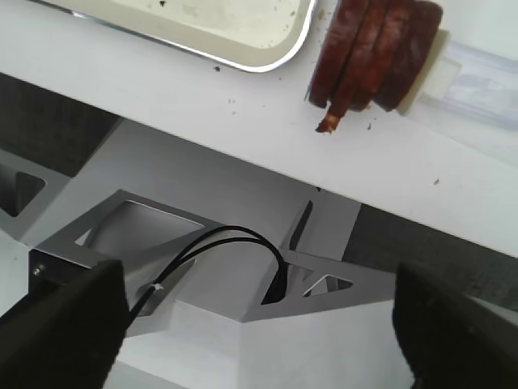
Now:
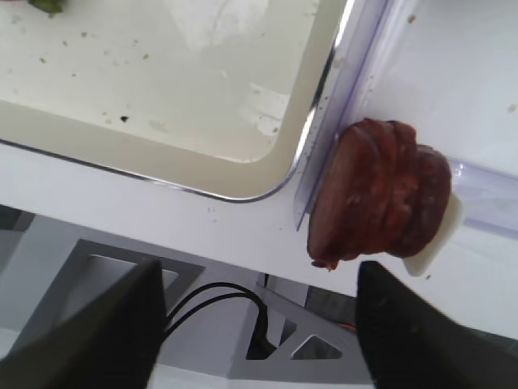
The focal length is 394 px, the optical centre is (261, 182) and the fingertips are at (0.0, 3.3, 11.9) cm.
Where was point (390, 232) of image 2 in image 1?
[382, 60]
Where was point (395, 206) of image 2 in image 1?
[386, 31]
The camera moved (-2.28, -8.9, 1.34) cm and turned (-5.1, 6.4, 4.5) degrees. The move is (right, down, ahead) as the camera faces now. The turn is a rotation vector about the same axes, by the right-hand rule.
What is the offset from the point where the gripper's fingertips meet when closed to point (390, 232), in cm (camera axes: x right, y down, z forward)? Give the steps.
In image 1: (382, 60)
Lens distortion: small
With the camera's turn undone = (382, 60) rotated by (5.1, -6.4, -4.5) degrees = (327, 17)
Parallax in y = 17 − 232 = -215 px
Pixels from centre = 17 − 182 = -165 px
Depth = (focal length × move down − pixels from centre × move ahead) ÷ parallax = (394 × (-8.9) − (-165) × 1.34) ÷ (-215) = (-3506.6 − (-221.1)) ÷ (-215) = -3285.5 ÷ (-215) = 15.3 cm
Right of the camera = (x − centre x) × depth ÷ focal length = (390 − 261) × 15.3 ÷ 394 = 5.0 cm
Down from the camera = (y − centre y) × depth ÷ focal length = (232 − 182) × 15.3 ÷ 394 = 1.9 cm
Offset = (right, down, depth) − fingertips = (5.0, 1.9, 15.3) − (0.0, 3.3, 11.9) = (5.0, -1.4, 3.4) cm
Would closing now pinch that exact spot? no
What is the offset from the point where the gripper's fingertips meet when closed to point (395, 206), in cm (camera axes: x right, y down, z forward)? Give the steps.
In image 1: (386, 31)
Lens distortion: small
With the camera's turn undone = (386, 31) rotated by (5.1, -6.4, -4.5) degrees = (329, -14)
Parallax in y = -14 − 206 = -220 px
Pixels from centre = -14 − 182 = -196 px
Depth = (focal length × move down − pixels from centre × move ahead) ÷ parallax = (394 × (-8.9) − (-196) × 1.34) ÷ (-220) = (-3506.6 − (-262.64)) ÷ (-220) = -3243.96 ÷ (-220) = 14.7 cm
Right of the camera = (x − centre x) × depth ÷ focal length = (395 − 261) × 14.7 ÷ 394 = 5.0 cm
Down from the camera = (y − centre y) × depth ÷ focal length = (206 − 182) × 14.7 ÷ 394 = 0.9 cm
Offset = (right, down, depth) − fingertips = (5.0, 0.9, 14.7) − (0.0, 3.3, 11.9) = (5.0, -2.4, 2.8) cm
Would closing now pinch that exact spot? no
